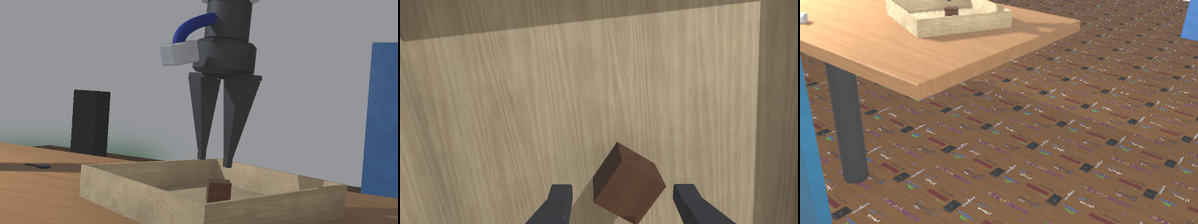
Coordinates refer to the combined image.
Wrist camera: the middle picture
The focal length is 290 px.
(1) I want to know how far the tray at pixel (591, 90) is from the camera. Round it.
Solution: 17 centimetres
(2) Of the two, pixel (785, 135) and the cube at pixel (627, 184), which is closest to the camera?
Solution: the cube at pixel (627, 184)
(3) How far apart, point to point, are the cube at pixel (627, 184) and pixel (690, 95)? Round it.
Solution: 6 centimetres
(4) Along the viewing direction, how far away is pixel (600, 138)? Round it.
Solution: 17 centimetres
